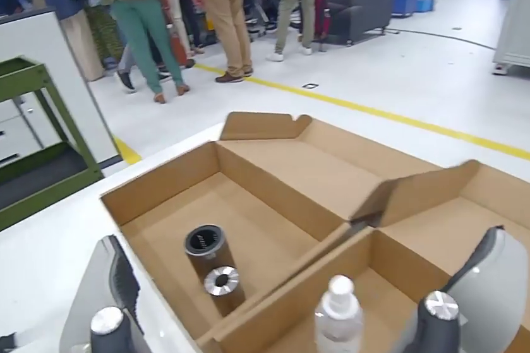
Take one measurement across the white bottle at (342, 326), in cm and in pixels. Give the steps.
Real span ≈ 3.8 cm
Opposite edges: (315, 326), (362, 326)
Span in the image = 362 − 315 = 47 px
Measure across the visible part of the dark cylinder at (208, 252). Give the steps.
Real span ≈ 5.6 cm
Opposite edges: (197, 227), (216, 267)
Span in the image = √((216 − 197)² + (267 − 227)²) = 44 px
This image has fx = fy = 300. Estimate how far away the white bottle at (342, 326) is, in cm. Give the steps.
Depth = focal length × real span / span in the image = 300 × 3.8 / 47 = 24.3 cm
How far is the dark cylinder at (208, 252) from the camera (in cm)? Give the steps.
Depth = focal length × real span / span in the image = 300 × 5.6 / 44 = 38.2 cm
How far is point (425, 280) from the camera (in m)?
0.32
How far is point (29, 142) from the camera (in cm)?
171.1
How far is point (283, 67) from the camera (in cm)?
315.9
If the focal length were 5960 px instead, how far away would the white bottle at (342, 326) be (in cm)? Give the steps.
Depth = focal length × real span / span in the image = 5960 × 3.8 / 47 = 481.9 cm
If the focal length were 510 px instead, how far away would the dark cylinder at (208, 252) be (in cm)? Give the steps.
Depth = focal length × real span / span in the image = 510 × 5.6 / 44 = 64.9 cm
